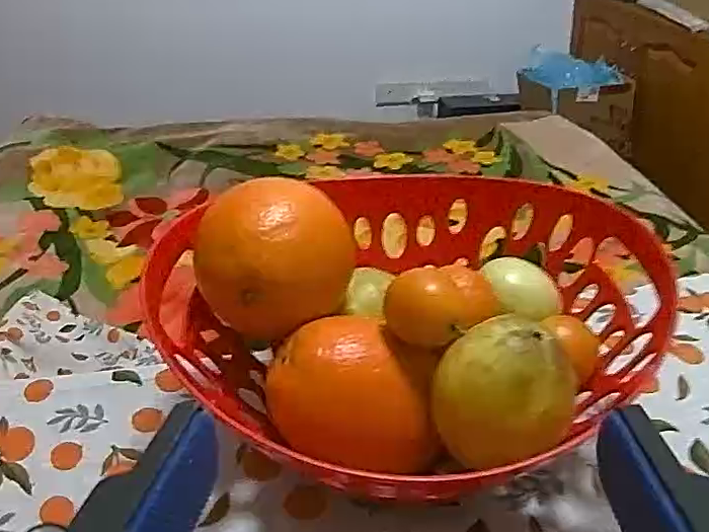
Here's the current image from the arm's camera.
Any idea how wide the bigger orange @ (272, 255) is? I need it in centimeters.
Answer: Something like 7.8 cm.
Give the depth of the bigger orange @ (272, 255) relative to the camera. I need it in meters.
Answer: I'd estimate 0.268 m.
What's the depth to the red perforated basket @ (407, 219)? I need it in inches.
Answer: Its depth is about 15.5 in.
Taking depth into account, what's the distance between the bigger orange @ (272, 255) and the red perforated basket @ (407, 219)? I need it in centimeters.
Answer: They're about 14.0 cm apart.
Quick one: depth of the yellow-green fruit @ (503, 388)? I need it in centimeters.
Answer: Somewhere near 22.7 cm.
